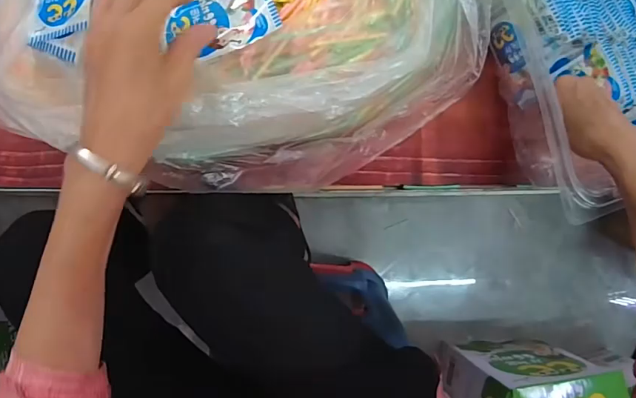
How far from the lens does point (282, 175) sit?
0.393 m

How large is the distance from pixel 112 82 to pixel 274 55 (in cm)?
14.5

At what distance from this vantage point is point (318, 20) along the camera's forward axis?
34.3 centimetres

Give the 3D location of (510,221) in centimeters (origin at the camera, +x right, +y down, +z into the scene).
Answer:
(48.1, 6.0, 106.8)

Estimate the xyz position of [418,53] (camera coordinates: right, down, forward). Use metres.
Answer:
(0.081, -0.110, 0.339)

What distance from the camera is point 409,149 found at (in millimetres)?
468

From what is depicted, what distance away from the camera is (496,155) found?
48.2 centimetres

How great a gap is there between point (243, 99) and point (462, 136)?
0.265 m

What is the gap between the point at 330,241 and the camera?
1053 mm

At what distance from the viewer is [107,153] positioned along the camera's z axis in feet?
0.809

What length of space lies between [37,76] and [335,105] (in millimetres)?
253

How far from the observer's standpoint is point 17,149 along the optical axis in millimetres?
422

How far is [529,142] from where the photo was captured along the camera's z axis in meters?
0.475

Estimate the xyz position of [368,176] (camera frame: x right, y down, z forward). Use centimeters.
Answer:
(5.1, -2.3, 46.3)

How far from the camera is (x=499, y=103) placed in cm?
48.9
